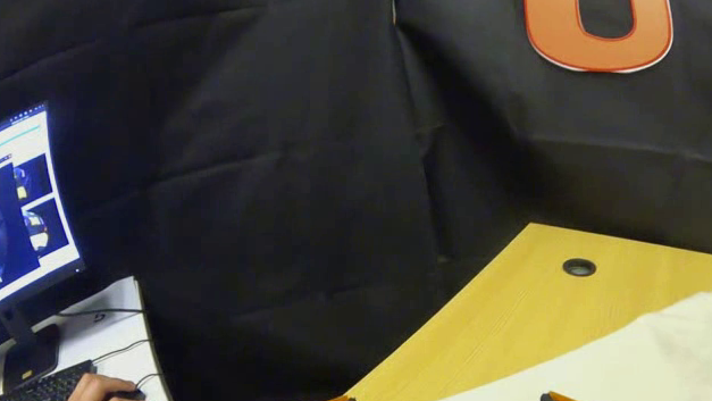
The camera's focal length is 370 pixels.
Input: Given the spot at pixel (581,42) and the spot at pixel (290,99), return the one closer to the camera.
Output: the spot at pixel (581,42)
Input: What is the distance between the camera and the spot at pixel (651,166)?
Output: 45.5 centimetres
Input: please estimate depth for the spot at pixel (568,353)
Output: 30.3 centimetres
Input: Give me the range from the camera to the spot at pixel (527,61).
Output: 56.9 centimetres
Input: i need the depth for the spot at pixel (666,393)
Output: 19.8 centimetres
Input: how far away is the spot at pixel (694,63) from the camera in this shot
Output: 34.9 centimetres
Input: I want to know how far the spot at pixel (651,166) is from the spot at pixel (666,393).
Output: 43.2 centimetres
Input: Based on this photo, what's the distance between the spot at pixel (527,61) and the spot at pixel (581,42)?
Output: 11.1 centimetres
